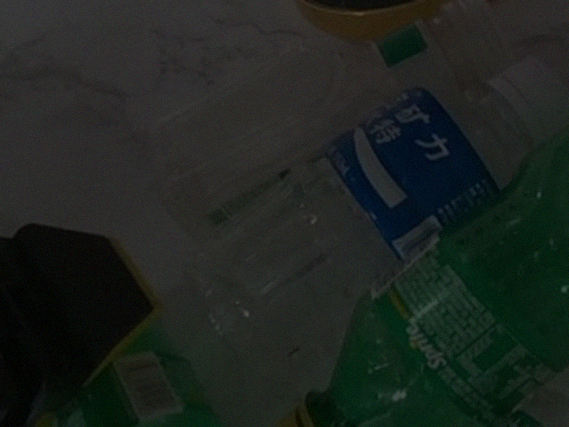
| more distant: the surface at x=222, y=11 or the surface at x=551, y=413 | The surface at x=222, y=11. |
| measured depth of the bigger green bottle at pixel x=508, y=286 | 256 mm. |
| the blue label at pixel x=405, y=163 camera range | 294 mm. |
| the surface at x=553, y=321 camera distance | 256 mm. |
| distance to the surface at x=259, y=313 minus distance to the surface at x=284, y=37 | -151 mm. |
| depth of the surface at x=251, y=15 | 479 mm. |
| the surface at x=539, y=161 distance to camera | 266 mm. |
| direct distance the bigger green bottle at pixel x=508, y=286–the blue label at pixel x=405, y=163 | 61 mm. |
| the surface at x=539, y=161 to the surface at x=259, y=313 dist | 113 mm. |
